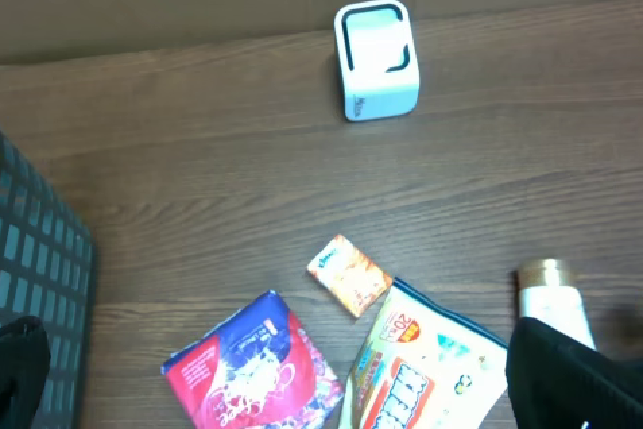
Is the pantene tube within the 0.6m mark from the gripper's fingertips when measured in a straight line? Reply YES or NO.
YES
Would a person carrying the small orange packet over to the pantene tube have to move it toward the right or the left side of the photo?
Right
